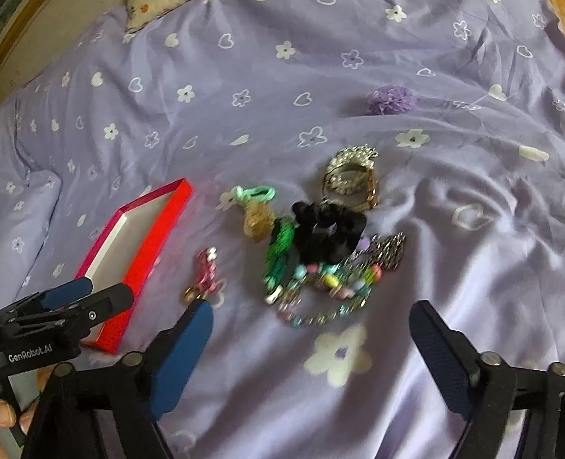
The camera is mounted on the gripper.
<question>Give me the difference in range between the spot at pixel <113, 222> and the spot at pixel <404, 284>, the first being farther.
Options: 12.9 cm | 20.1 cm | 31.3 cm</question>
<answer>31.3 cm</answer>
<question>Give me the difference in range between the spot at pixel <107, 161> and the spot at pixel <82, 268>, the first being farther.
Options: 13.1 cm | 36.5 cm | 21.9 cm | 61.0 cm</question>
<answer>21.9 cm</answer>
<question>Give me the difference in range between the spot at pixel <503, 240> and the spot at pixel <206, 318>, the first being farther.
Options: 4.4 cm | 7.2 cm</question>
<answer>4.4 cm</answer>
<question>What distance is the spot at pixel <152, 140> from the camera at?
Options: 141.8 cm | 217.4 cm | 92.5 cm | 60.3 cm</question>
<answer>60.3 cm</answer>
